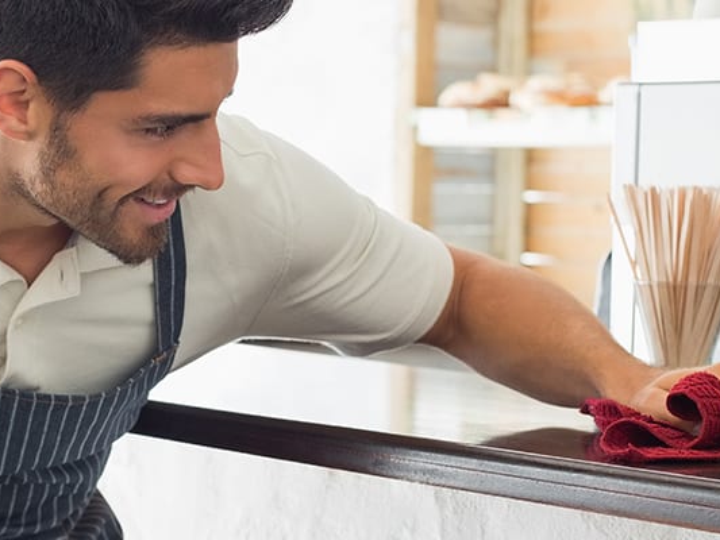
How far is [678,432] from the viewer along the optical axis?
124 cm

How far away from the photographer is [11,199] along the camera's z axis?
1.34m

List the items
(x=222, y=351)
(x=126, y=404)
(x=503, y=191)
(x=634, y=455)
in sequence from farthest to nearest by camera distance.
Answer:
(x=503, y=191) → (x=222, y=351) → (x=126, y=404) → (x=634, y=455)

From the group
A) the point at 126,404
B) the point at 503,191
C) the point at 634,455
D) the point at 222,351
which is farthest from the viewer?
the point at 503,191

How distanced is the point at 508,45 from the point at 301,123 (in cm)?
64

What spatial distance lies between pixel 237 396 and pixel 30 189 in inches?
12.9

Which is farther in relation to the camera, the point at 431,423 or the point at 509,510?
the point at 509,510

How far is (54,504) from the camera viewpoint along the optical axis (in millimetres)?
1508

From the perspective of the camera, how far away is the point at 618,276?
1.92 m

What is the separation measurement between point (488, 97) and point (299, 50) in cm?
92

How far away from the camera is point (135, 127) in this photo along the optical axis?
4.07ft

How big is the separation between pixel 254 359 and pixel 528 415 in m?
0.49

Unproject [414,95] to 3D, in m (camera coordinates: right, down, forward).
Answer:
(0.13, -0.44, 4.04)

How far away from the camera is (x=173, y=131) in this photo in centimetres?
124

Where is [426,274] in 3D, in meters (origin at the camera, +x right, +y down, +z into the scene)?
(0.06, 0.00, 1.51)

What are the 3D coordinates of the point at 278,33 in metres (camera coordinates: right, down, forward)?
(-0.23, -0.68, 4.64)

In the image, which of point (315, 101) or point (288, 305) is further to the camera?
point (315, 101)

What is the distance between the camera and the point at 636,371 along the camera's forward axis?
4.44 feet

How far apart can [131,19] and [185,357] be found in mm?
392

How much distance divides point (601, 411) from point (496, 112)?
255 cm

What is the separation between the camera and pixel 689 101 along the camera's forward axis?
192 cm

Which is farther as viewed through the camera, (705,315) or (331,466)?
(705,315)

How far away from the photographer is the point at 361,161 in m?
4.33
